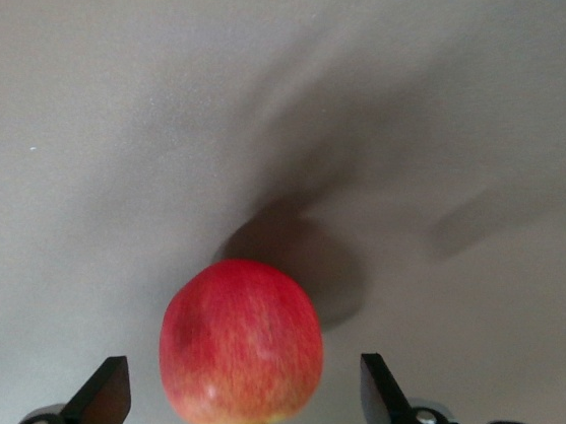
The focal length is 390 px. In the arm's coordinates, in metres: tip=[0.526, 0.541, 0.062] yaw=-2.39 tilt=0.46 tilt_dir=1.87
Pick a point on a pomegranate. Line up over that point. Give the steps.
Pomegranate: pixel (241, 350)
Spot straight below the gripper: (245, 362)
Offset right in the image ≈ 0.000 m
Offset up in the image ≈ 0.013 m
Image right, in the arm's axes = (cos(yaw), sin(yaw)) = (cos(-2.39), sin(-2.39)) = (-0.731, -0.683)
Image up, in the arm's axes = (-sin(yaw), cos(yaw)) = (0.683, -0.731)
Move = offset right × image right + offset up × image up = 0.000 × (-0.731, -0.683) + 0.013 × (0.683, -0.731) = (0.009, -0.010) m
Goal = tip + move = (0.526, 0.541) + (0.009, -0.010) = (0.535, 0.531) m
Length of the move = √(0.009² + (-0.010)²) = 0.013 m
Lined up before moving (within 0.02 m)? 0.013 < 0.02, so yes
